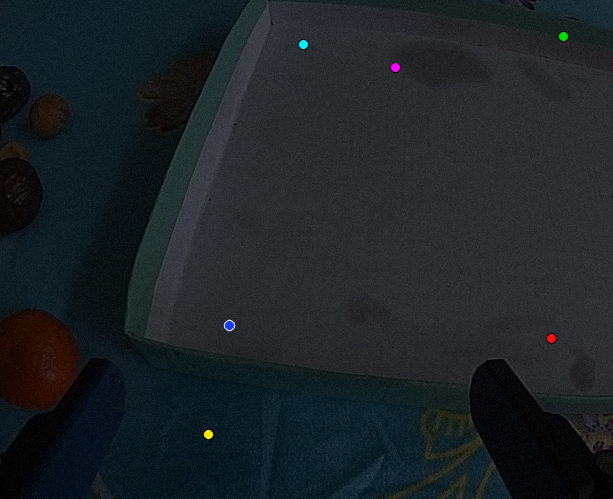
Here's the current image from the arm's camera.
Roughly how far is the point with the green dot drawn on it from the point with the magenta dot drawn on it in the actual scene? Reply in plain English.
Going straight from the point with the green dot drawn on it to the point with the magenta dot drawn on it covers 11.9 cm.
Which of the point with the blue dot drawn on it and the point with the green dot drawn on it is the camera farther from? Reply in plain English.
Comparing the point with the green dot drawn on it and the point with the blue dot drawn on it, the more distant object is the point with the green dot drawn on it.
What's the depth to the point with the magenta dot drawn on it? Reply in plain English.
Measured from the camera, the point with the magenta dot drawn on it is 26.4 cm away.
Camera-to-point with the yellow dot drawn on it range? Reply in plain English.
In camera coordinates, the point with the yellow dot drawn on it has a depth of 16.2 cm.
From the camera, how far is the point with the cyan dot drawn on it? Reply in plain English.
Judging by eye, the point with the cyan dot drawn on it is 27.9 cm from the camera.
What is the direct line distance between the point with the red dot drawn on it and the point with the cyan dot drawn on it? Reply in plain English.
The point with the red dot drawn on it and the point with the cyan dot drawn on it are 21.8 cm apart.
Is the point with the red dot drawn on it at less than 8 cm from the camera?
no
